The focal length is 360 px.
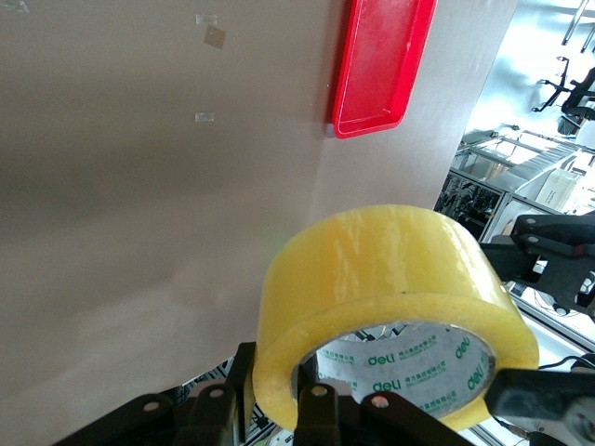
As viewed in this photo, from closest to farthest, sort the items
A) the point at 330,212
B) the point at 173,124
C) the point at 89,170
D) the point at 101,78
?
1. the point at 101,78
2. the point at 89,170
3. the point at 173,124
4. the point at 330,212

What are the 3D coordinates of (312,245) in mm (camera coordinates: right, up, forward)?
(5, -7, 143)

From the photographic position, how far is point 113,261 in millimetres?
566

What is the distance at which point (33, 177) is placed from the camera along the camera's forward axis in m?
0.432

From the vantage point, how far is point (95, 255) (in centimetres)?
53.7

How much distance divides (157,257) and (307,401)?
0.569 meters

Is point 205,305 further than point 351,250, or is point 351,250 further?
point 205,305

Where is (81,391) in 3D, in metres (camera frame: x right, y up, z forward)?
(-0.396, -0.298, 0.646)

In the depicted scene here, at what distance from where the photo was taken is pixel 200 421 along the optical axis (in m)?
0.101

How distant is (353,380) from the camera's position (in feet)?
0.604

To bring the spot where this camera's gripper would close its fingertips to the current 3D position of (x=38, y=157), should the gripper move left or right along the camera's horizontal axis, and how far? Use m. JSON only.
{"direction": "left", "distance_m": 0.301}

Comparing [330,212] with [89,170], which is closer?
[89,170]

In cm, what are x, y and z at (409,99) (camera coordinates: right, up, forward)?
(29.4, 34.3, 96.7)

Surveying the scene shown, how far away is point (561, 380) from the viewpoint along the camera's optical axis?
138mm

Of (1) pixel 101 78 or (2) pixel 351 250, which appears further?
(1) pixel 101 78

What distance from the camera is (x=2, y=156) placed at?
400mm

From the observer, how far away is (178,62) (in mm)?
488

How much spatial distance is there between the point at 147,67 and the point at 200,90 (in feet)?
0.279

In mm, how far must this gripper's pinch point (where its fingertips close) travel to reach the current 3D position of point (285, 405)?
22

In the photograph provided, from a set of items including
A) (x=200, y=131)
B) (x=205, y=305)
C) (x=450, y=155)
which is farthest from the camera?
(x=450, y=155)

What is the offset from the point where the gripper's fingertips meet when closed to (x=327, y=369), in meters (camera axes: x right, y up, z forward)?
(0.024, -0.010, 0.019)

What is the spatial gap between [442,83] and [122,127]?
0.921 metres

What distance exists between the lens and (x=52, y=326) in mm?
544

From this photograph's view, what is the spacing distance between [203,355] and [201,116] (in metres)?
0.576

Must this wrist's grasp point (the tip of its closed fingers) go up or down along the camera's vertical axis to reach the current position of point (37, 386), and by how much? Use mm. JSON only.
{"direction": "down", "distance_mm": 194}

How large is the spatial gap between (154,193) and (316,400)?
514 millimetres

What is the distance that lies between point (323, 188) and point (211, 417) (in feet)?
2.611
